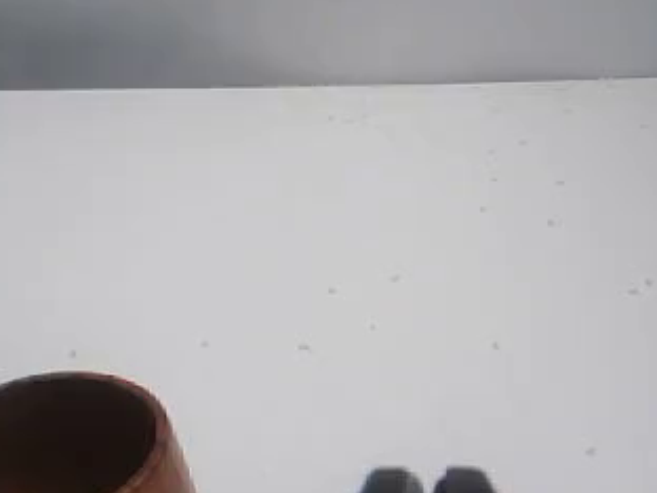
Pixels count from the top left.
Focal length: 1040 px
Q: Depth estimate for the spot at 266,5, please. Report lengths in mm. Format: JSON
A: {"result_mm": 687}
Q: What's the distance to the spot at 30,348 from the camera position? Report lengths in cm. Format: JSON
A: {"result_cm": 45.3}
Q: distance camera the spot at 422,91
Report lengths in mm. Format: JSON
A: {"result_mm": 684}
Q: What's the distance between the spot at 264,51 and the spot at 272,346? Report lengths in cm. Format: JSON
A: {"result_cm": 31.1}
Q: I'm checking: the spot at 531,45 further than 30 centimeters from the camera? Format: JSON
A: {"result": true}
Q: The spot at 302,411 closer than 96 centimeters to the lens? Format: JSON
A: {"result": true}
